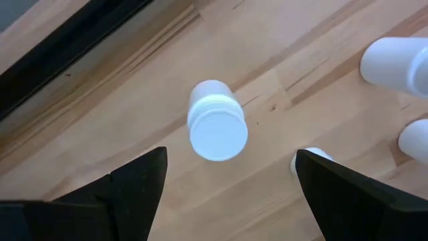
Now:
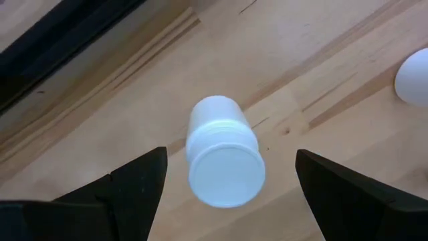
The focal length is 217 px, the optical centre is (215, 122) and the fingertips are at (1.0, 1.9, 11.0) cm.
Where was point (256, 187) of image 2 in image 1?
[240, 145]
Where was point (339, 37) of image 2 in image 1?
[314, 28]
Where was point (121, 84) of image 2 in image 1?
[132, 70]
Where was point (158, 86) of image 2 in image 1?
[163, 71]
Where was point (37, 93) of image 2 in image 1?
[65, 76]
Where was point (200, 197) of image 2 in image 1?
[199, 153]
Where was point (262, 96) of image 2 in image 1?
[251, 79]
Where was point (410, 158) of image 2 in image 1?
[376, 131]
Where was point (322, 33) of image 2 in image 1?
[301, 25]
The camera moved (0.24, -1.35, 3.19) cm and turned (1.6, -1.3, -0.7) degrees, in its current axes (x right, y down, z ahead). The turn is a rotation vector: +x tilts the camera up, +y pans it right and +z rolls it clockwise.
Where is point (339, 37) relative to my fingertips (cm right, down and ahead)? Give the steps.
In image 1: (314, 28)
Lens distortion: small
With the camera's turn undone = (314, 28) rotated by (-1.6, 1.3, 0.7) degrees = (320, 35)
Shift in x = 320 − 339 = -19 px
Pixels from centre = 320 − 215 = 105 px
Depth = (focal length × move right − pixels from centre × move ahead) ÷ shift = (217 × 0.24 − 105 × 3.19) ÷ (-19) = (52.08 − 334.95) ÷ (-19) = -282.87 ÷ (-19) = 14.9 cm
Right of the camera = (x − centre x) × depth ÷ focal length = (339 − 215) × 14.9 ÷ 217 = 8.5 cm
Down from the camera = (y − centre y) × depth ÷ focal length = (37 − 122) × 14.9 ÷ 217 = -5.8 cm
Offset = (right, down, depth) − fingertips = (8.5, -5.8, 14.9) − (1.0, 1.9, 11.0) = (7.5, -7.7, 3.9) cm
Between the fingers? no
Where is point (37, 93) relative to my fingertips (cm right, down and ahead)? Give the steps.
In image 1: (65, 76)
Lens distortion: small
With the camera's turn undone = (65, 76) rotated by (-1.6, 1.3, 0.7) degrees = (73, 81)
Shift in x = 73 − 37 = 36 px
Pixels from centre = 73 − 215 = -142 px
Depth = (focal length × move right − pixels from centre × move ahead) ÷ shift = (217 × 0.24 − (-142) × 3.19) ÷ 36 = (52.08 − (-452.98)) ÷ 36 = 505.06 ÷ 36 = 14.0 cm
Right of the camera = (x − centre x) × depth ÷ focal length = (37 − 215) × 14.0 ÷ 217 = -11.5 cm
Down from the camera = (y − centre y) × depth ÷ focal length = (93 − 122) × 14.0 ÷ 217 = -1.9 cm
Offset = (right, down, depth) − fingertips = (-11.5, -1.9, 14.0) − (1.0, 1.9, 11.0) = (-12.5, -3.8, 3.0) cm
Between the fingers? no
